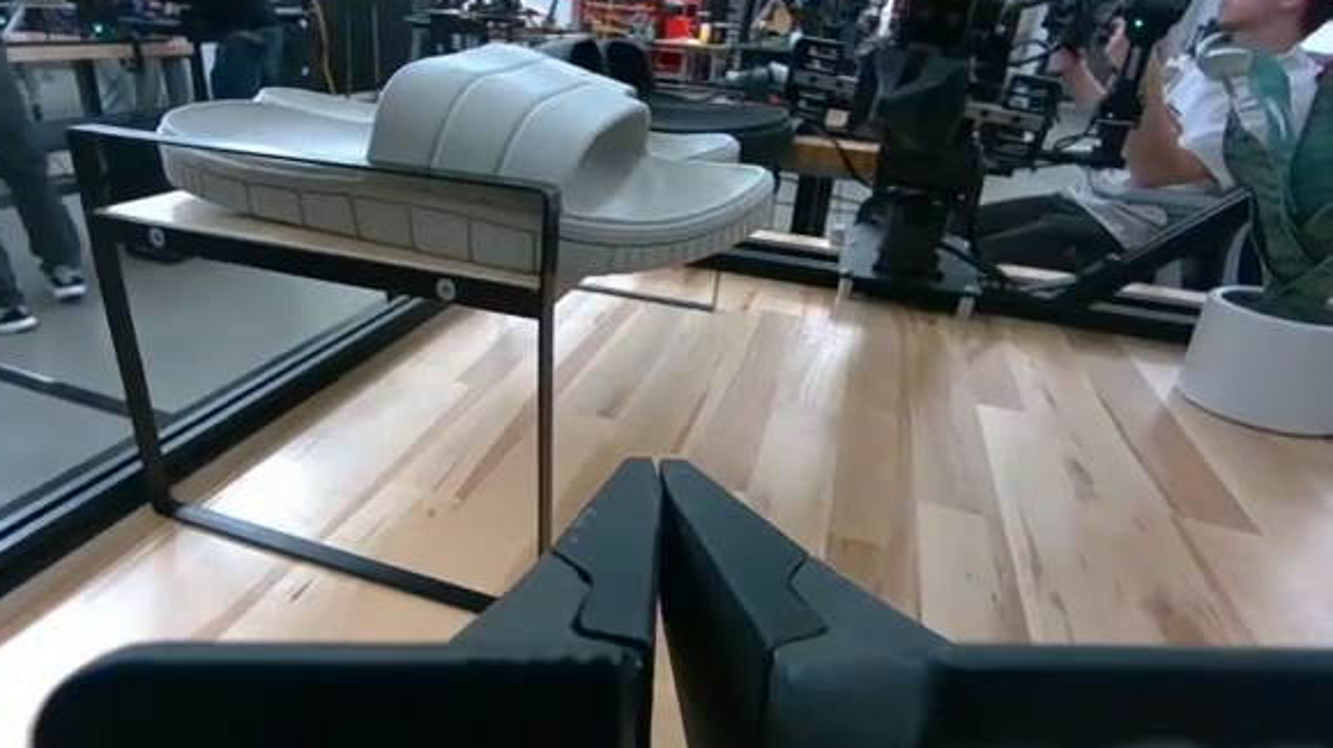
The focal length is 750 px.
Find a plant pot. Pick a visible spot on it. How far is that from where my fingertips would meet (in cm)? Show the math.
Where the fingertips would meet: at (670, 498), depth ≈ 11.0 cm
Plant pot: at (1258, 360), depth ≈ 49.4 cm
Ahead = object depth - fingertip depth = 49.4 - 11.0 = 38.4 cm
Right of the fingertips ≈ 43.0 cm
Down from the fingertips ≈ -2.4 cm
Distance = sqrt(ahead^2 + right^2 + down^2) = sqrt(38.4^2 + 43.0^2 + (-2.4)^2) = 57.7 cm
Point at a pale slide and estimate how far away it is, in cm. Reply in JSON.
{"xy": [491, 116], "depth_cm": 24.8}
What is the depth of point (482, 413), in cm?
46.5
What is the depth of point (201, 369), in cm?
236.1
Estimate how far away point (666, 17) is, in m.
4.40
